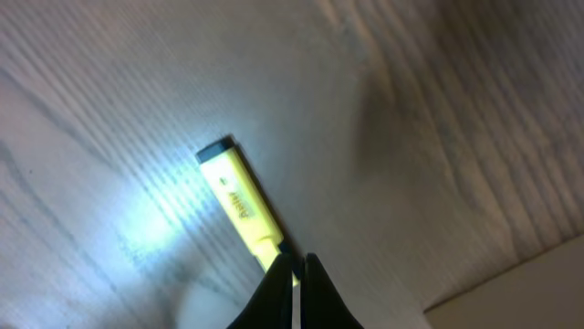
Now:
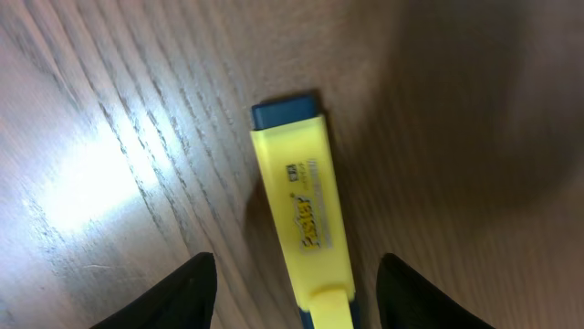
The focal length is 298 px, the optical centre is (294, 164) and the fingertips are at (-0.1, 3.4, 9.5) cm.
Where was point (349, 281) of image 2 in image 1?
[273, 233]
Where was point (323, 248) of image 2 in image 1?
[251, 216]
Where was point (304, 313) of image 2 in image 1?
[255, 257]
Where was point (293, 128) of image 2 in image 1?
[215, 159]
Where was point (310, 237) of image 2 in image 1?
[242, 212]
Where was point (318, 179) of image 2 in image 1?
[236, 181]
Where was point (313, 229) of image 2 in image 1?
[242, 208]
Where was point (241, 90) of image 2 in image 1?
[192, 145]
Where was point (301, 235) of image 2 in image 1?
[238, 212]
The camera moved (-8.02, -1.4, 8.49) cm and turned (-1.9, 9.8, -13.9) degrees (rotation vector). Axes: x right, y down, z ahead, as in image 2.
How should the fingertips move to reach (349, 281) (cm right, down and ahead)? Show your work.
Same point in image 1: (273, 233)
Lens distortion: small
Without the rotation = (273, 233) rotated by (1.9, -9.8, 13.9) degrees = (206, 211)
Shift in x = 206 - 349 = -143 px
Pixels from centre = 206 - 294 = -88 px
Depth = (focal length · move right - pixels from centre · move ahead) / shift = (298 · (-8.02) - (-88) · 8.49) / (-143) = (-2389.96 - (-747.12)) / (-143) = -1642.84 / (-143) = 11.5 cm
Right of the camera = (x - centre x) · depth / focal length = (349 - 294) · 11.5 / 298 = 2.1 cm
Down from the camera = (y - centre y) · depth / focal length = (281 - 164) · 11.5 / 298 = 4.5 cm
Offset = (right, down, depth) - fingertips = (2.1, 4.5, 11.5) - (-0.1, 3.4, 9.5) = (2.2, 1.1, 2.0) cm
Between the fingers? no
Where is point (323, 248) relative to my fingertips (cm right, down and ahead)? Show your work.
Same point in image 1: (251, 216)
Lens distortion: small
Without the rotation = (251, 216) rotated by (1.9, -9.8, 13.9) degrees = (187, 189)
Shift in x = 187 - 323 = -136 px
Pixels from centre = 187 - 294 = -107 px
Depth = (focal length · move right - pixels from centre · move ahead) / shift = (298 · (-8.02) - (-107) · 8.49) / (-136) = (-2389.96 - (-908.43)) / (-136) = -1481.53 / (-136) = 10.9 cm
Right of the camera = (x - centre x) · depth / focal length = (323 - 294) · 10.9 / 298 = 1.1 cm
Down from the camera = (y - centre y) · depth / focal length = (248 - 164) · 10.9 / 298 = 3.1 cm
Offset = (right, down, depth) - fingertips = (1.1, 3.1, 10.9) - (-0.1, 3.4, 9.5) = (1.2, -0.3, 1.4) cm
Between the fingers? maybe
